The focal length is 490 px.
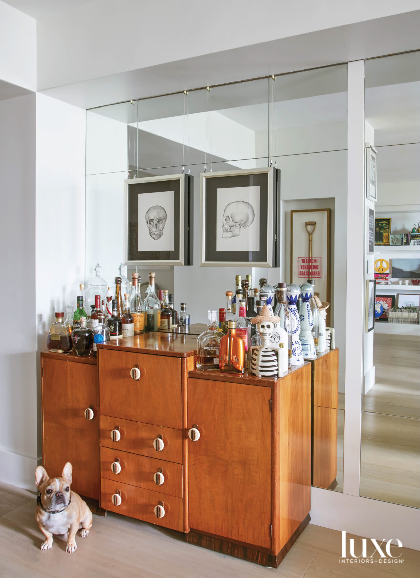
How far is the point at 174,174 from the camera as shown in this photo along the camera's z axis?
2725mm

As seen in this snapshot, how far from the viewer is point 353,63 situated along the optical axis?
221 centimetres

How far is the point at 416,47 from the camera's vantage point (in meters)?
2.04

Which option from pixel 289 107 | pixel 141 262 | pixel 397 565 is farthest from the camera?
pixel 141 262

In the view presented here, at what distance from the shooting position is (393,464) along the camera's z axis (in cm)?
219

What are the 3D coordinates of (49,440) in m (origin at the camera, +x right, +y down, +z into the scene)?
(-0.87, 0.82, 2.65)

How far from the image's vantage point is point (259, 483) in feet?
6.64

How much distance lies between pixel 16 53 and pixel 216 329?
1.89m

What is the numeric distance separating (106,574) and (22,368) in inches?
51.1

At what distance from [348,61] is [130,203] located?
1.40 metres

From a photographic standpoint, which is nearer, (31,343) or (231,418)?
(231,418)

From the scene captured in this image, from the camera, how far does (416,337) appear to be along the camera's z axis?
7.04 feet

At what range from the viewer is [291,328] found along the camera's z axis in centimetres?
222

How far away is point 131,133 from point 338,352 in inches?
67.6

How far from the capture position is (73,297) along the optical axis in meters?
2.99

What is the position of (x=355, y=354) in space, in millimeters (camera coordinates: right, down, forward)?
(682, 307, 2281)

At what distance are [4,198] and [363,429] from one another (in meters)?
2.35

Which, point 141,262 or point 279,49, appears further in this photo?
point 141,262

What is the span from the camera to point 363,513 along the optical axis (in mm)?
2248

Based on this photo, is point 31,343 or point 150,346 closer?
point 150,346

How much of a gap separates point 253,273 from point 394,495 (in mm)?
1222

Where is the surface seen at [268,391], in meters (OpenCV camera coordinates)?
(0.24, 0.42, 1.98)

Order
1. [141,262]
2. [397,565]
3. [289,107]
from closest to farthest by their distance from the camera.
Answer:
[397,565] < [289,107] < [141,262]
